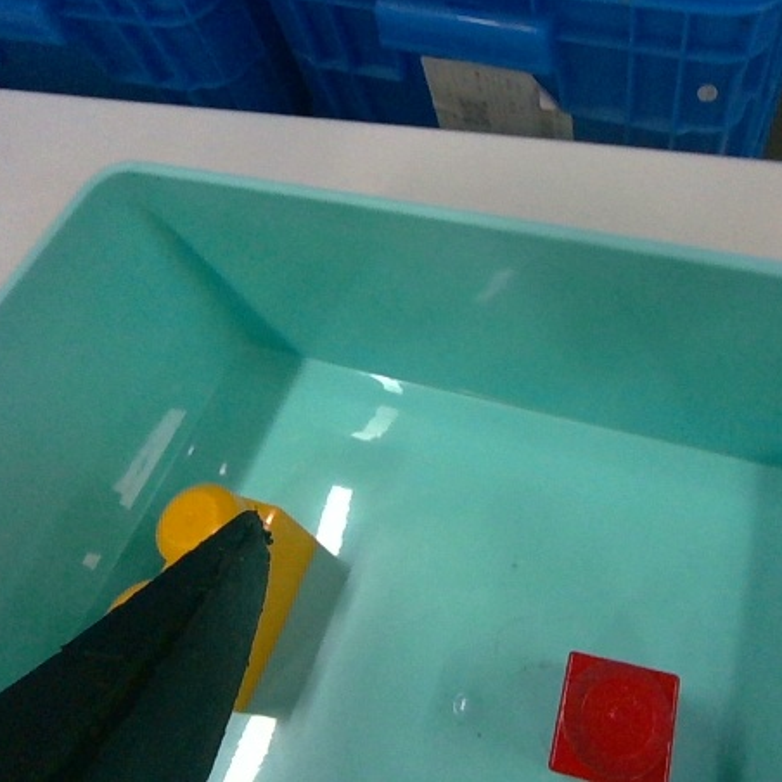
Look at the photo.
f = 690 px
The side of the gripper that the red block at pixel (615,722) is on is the right.
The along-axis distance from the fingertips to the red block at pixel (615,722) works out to 3 centimeters.
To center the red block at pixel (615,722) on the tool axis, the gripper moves 2 centimeters to the right and 9 centimeters down.
